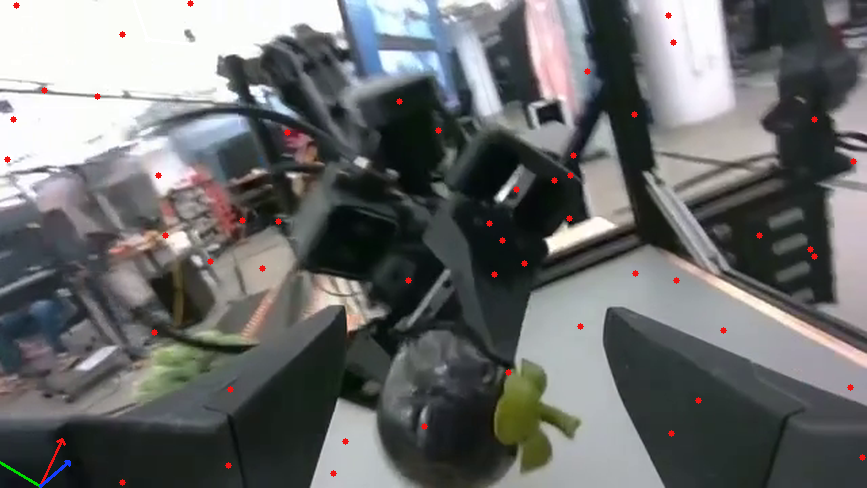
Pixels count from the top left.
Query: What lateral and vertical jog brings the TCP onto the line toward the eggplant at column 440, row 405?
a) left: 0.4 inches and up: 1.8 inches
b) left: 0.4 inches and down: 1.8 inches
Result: b
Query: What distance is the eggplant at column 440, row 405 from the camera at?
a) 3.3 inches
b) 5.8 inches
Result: b
